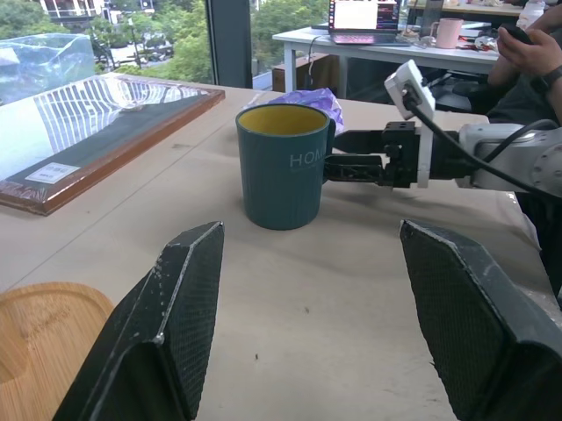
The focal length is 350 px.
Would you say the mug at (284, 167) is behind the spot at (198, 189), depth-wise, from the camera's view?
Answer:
no
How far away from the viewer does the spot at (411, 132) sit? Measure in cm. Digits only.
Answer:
30.2
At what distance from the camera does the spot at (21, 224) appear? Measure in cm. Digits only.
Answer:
33.2
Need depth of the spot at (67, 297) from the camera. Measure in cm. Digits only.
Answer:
23.7
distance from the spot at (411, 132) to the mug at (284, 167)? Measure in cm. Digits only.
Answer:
11.7
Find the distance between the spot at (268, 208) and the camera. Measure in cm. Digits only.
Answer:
31.0
